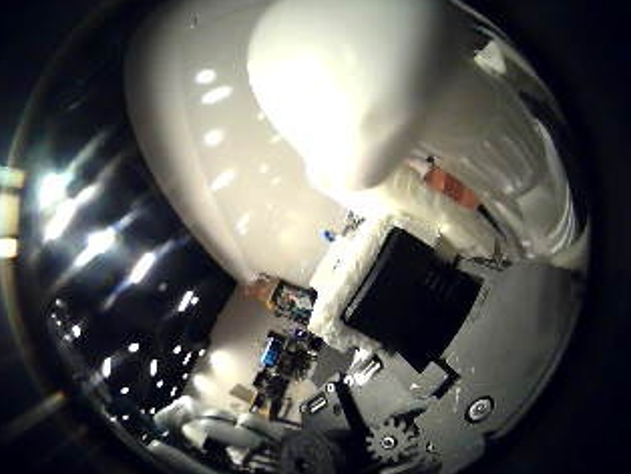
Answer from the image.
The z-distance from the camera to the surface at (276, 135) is 72.1 cm.
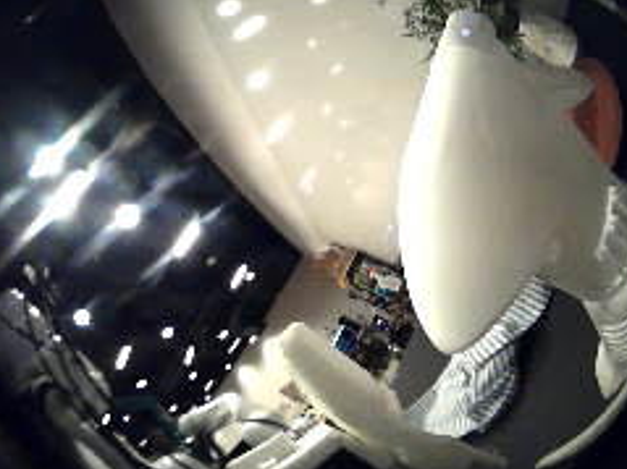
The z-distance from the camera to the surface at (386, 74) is 56.5 cm.
